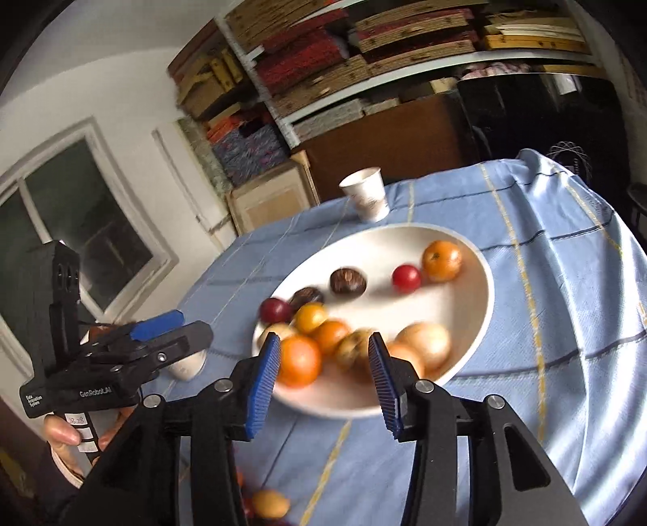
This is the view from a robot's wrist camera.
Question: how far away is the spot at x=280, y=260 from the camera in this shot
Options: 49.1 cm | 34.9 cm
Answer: 49.1 cm

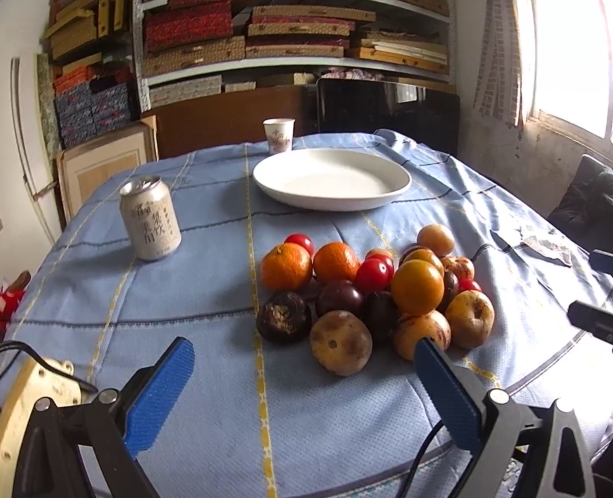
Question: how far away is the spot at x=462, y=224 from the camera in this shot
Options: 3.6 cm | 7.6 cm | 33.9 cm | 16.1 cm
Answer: 33.9 cm

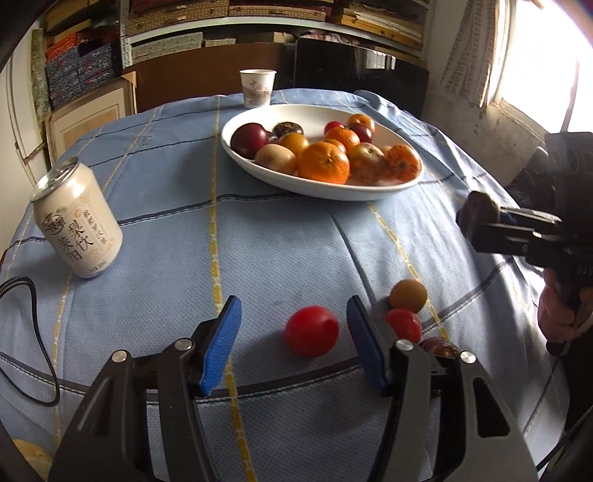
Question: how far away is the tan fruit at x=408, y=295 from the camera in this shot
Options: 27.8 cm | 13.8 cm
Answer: 13.8 cm

